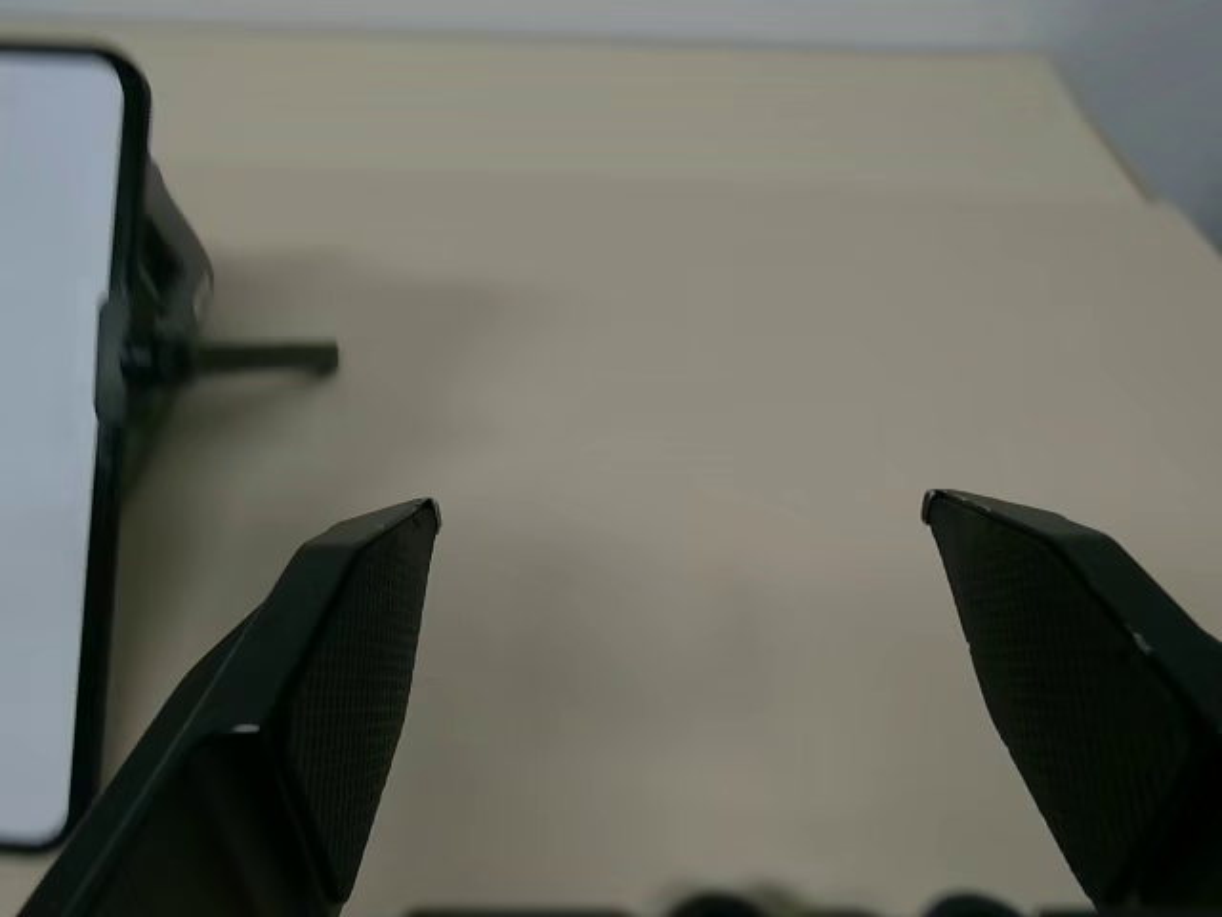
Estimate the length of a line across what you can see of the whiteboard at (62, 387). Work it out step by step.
True size ≈ 19.2 cm
Edges: (62, 54), (62, 831)
Apparent size = 831 − 54 = 777 px
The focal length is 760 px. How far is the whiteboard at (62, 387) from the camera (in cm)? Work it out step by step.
Distance = focal length × true size / apparent size = 760 × 19.2 / 777 = 18.8 cm
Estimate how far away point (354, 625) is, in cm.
7.2
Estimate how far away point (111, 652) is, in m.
0.18
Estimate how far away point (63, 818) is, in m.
0.18
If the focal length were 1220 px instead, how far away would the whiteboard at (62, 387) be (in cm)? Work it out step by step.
Distance = focal length × true size / apparent size = 1220 × 19.2 / 777 = 30.1 cm
